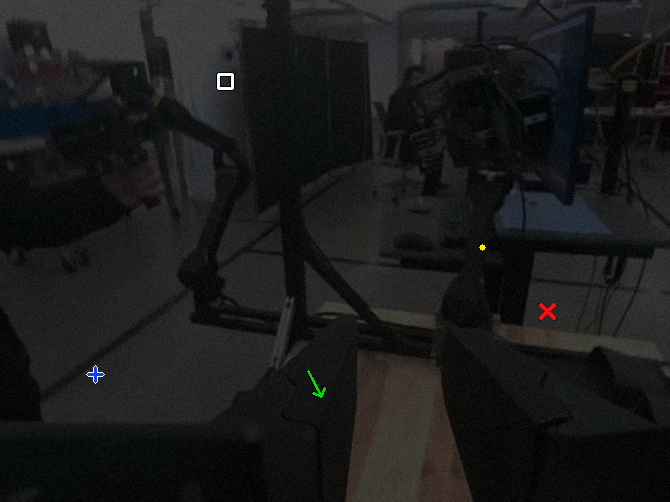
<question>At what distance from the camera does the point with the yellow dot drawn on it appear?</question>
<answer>approx. 91 cm</answer>
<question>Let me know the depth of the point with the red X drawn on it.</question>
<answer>approx. 270 cm</answer>
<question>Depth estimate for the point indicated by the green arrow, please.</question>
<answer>approx. 7 cm</answer>
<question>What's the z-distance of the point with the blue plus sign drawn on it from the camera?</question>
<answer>approx. 242 cm</answer>
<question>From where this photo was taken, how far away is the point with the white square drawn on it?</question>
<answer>approx. 465 cm</answer>
